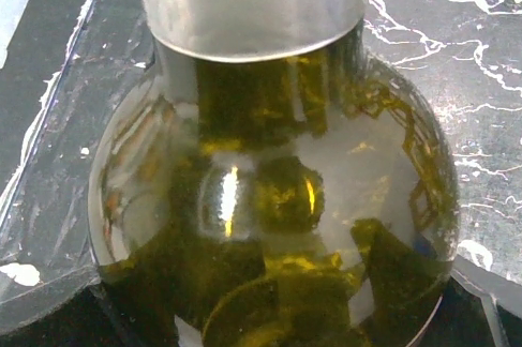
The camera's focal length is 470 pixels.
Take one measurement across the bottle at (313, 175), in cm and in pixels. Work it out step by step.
True size ≈ 7.3 cm
Opposite edges: (90, 175), (455, 175)
Apparent size = 455 - 90 = 365 px
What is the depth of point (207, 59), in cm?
6.7
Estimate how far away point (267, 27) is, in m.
0.063
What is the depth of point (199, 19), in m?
0.064
